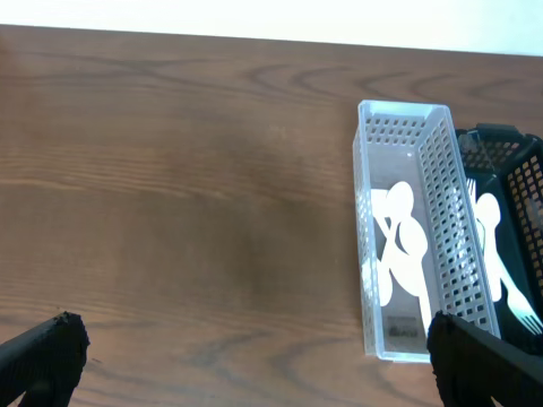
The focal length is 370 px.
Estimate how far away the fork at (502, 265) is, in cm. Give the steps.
Physical size: about 21.6 cm
Edge pixels: (469, 178), (528, 330)
Size in pixels = sqrt((528 - 469)^2 + (330 - 178)^2) = 163 px
Depth = focal length * physical size / size in pixels = 370 * 21.6 / 163 = 49.0 cm
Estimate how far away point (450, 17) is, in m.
0.633
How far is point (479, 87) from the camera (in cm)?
64.7
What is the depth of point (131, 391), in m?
0.426
